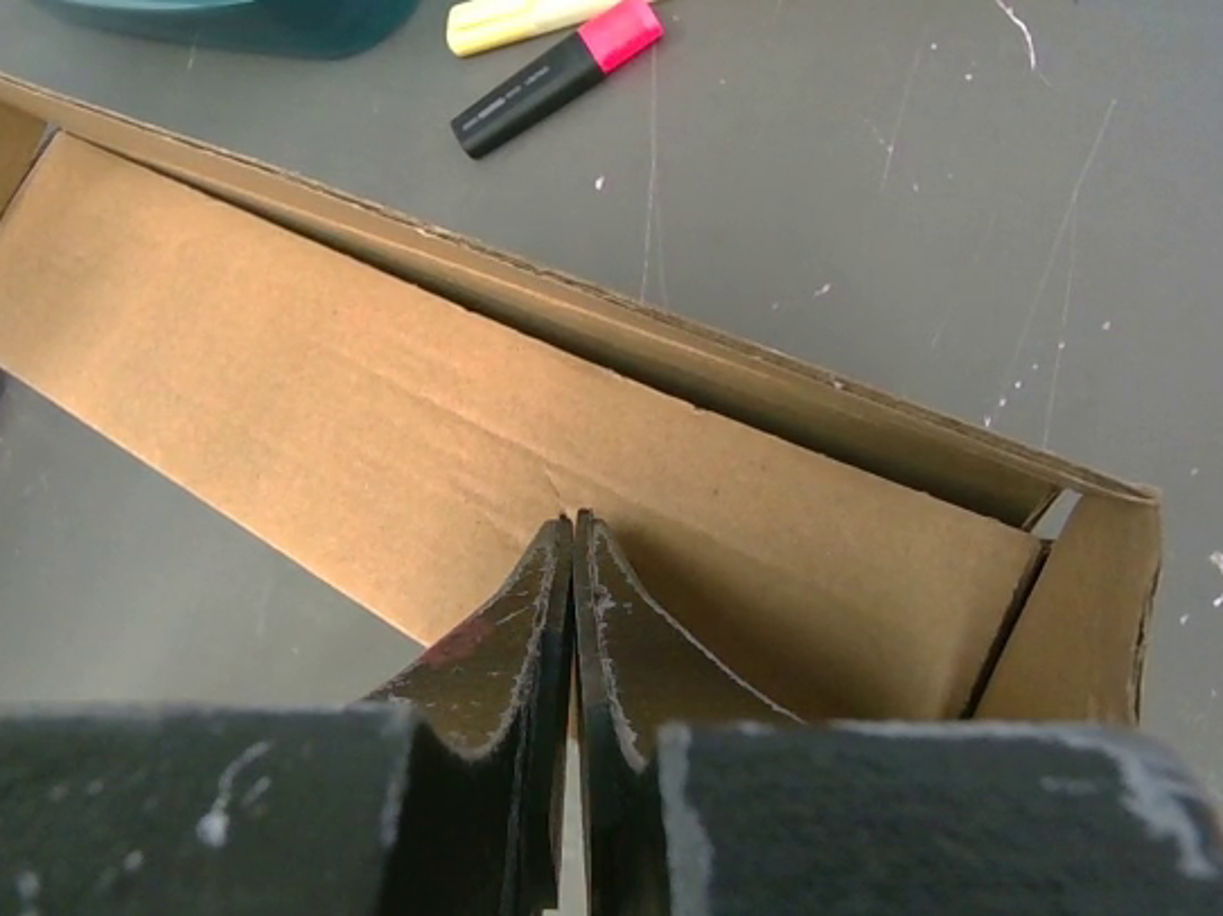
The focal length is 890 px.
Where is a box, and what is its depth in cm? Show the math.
Pixel: (380, 389)
Endpoints: (411, 636), (545, 272)
Size in the image = √((545 - 411)² + (636 - 272)²) = 388 px
Actual size ≈ 6.9 cm
Depth = focal length × actual size / size in the image = 890 × 6.9 / 388 = 15.8 cm
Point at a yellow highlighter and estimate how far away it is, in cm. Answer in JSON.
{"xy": [504, 16], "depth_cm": 42.1}
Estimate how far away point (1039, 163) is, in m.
0.332
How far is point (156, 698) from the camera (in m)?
0.380
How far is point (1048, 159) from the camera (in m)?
0.331
